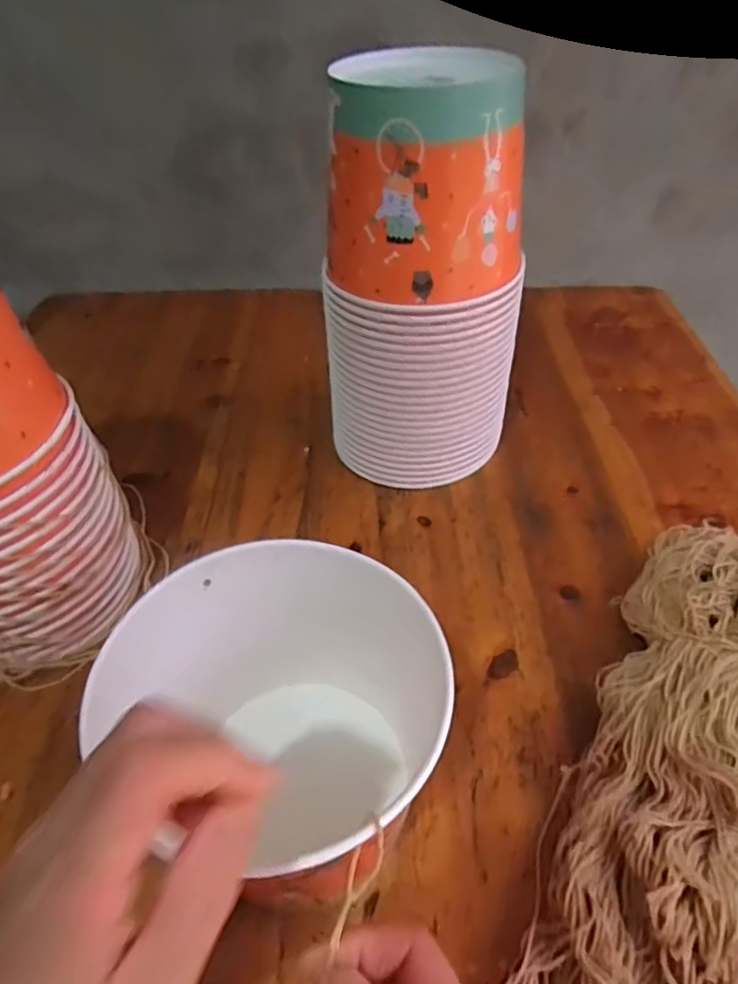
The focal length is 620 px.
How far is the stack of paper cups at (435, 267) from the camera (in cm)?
49.7
